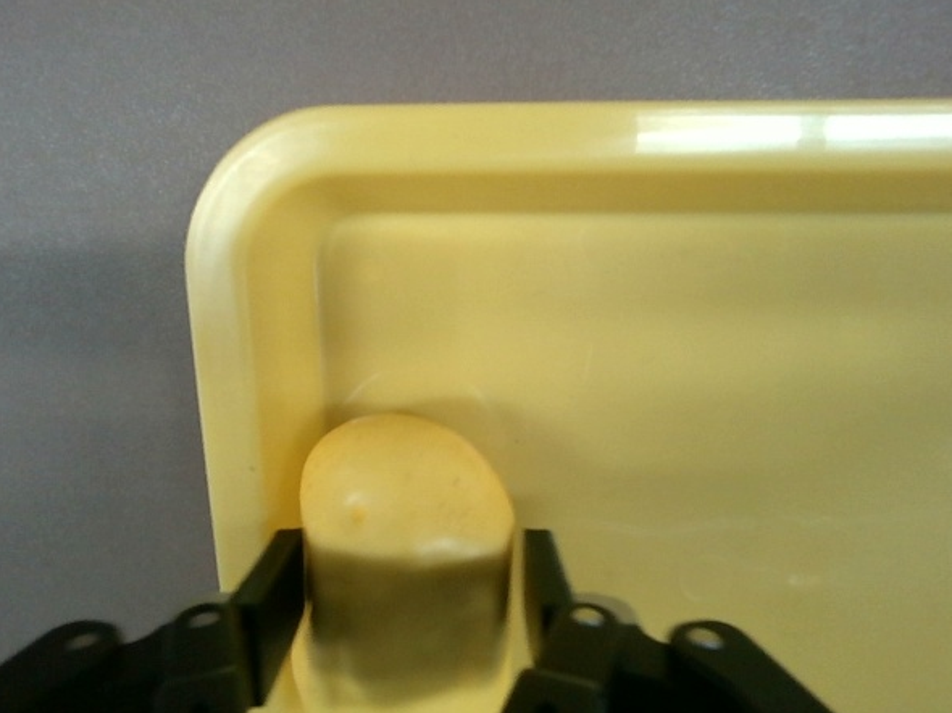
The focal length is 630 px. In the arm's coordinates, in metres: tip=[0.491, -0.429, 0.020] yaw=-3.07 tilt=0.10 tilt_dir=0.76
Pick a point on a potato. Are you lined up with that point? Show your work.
Potato: pixel (410, 499)
Going straight down, the gripper lands at: (414, 588)
Offset right in the image ~ 0.001 m
Offset up in the image ~ 0.028 m
Image right, in the arm's axes = (cos(yaw), sin(yaw)) = (cos(-3.07), sin(-3.07)) = (-0.997, -0.072)
Image up, in the arm's axes = (-sin(yaw), cos(yaw)) = (0.072, -0.997)
Move = offset right * image right + offset up * image up = 0.001 * (-0.997, -0.072) + 0.028 * (0.072, -0.997) = (0.001, -0.028) m
Goal = tip + move = (0.491, -0.429) + (0.001, -0.028) = (0.492, -0.457) m
Distance to move = sqrt(0.001**2 + (-0.028)**2) = 0.028 m
Lined up (within 0.02 m)? 0.028 >= 0.02, so no
